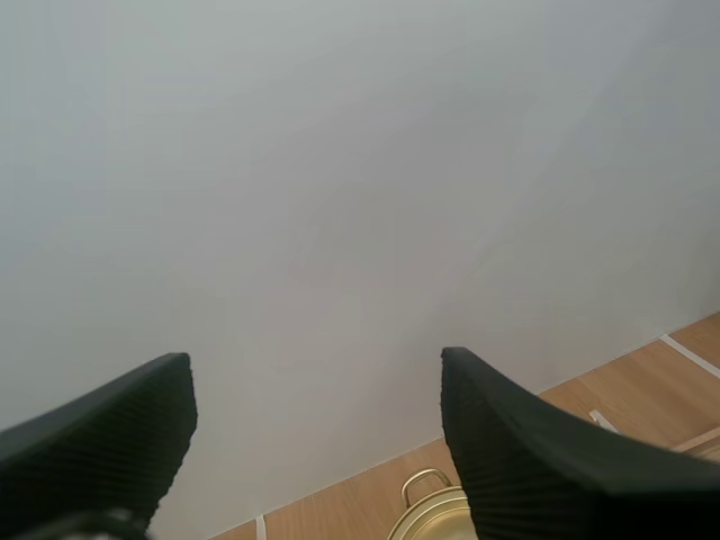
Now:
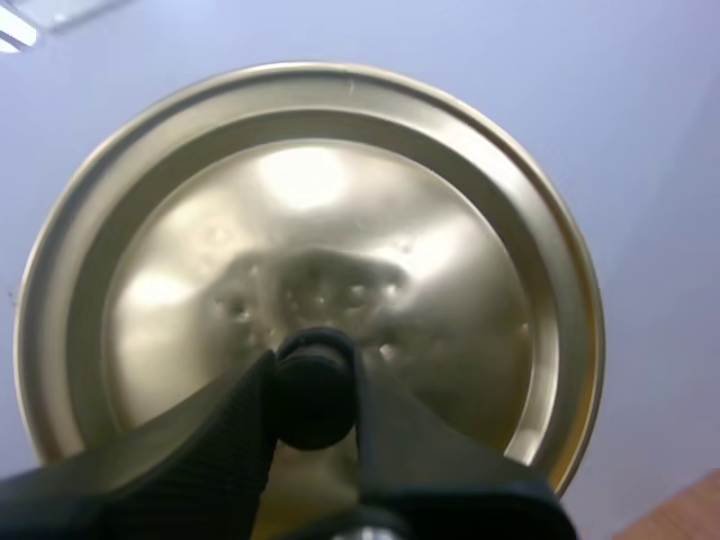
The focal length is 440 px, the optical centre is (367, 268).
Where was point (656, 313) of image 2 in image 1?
[610, 168]
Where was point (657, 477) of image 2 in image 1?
[566, 342]
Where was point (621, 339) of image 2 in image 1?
[568, 190]
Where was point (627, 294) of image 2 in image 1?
[586, 139]
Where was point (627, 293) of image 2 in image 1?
[587, 137]
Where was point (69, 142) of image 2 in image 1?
out of view
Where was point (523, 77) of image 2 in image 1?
out of view
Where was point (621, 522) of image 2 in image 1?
[522, 380]
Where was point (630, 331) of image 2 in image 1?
[579, 183]
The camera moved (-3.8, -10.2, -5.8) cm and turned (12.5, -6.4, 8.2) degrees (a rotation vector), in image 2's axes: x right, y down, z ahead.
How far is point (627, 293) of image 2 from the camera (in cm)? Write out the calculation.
Match in image 1: (587, 137)
Lens distortion: small
With the camera's turn undone = (587, 137) rotated by (-12.5, 6.4, -8.2) degrees = (625, 198)
Parallax in y = 198 - 293 = -95 px
Pixels from centre = 198 - 268 = -70 px
Depth = (focal length * move down - pixels from centre * move ahead) / parallax = (440 * (-10.2) - (-70) * (-5.8)) / (-95) = (-4488 - 406) / (-95) = -4894 / (-95) = 51.5 cm
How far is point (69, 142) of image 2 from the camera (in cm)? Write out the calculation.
Match in image 1: out of view, so can't triangulate
Depth ~ 35.8 cm
